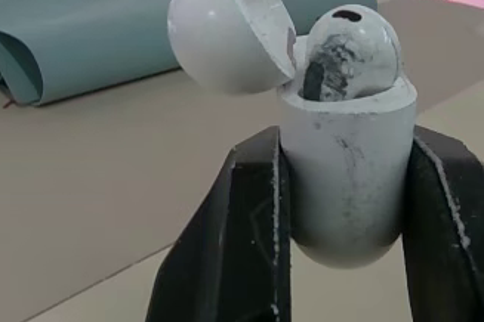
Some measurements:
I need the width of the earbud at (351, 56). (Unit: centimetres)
Just about 1.3 cm.
